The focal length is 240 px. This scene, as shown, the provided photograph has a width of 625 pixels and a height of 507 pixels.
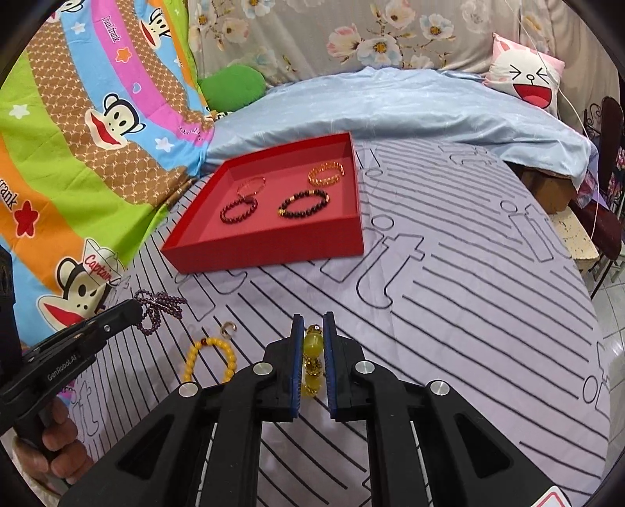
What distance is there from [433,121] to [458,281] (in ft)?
1.395

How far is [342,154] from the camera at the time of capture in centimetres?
38.4

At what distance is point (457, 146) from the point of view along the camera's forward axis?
0.353 meters

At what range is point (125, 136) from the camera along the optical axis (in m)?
0.427

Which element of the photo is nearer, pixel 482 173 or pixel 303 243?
pixel 303 243

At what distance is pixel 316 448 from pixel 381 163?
37.7 centimetres

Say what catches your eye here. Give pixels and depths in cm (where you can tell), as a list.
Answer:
- small gold hook (229, 328): 22.1 cm
- yellow-green bead bracelet (313, 347)
- yellow bead bracelet (211, 359)
- cartoon-print quilt (78, 137)
- white cartoon pillow (527, 74)
- green cushion (234, 86): 89.0 cm

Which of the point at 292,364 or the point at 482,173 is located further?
the point at 482,173

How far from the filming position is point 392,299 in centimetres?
19.8

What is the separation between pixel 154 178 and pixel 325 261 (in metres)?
0.524

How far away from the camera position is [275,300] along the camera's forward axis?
0.751ft

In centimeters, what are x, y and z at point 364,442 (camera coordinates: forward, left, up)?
(12.9, -3.5, -12.3)

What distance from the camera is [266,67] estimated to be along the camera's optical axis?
937 mm

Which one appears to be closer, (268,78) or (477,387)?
(477,387)

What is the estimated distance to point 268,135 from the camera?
0.516 metres

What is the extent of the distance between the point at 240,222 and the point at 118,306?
0.220m

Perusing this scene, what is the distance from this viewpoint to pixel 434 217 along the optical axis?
249 millimetres

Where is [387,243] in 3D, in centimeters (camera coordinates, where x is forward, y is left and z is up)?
(24.1, -7.6, 2.0)
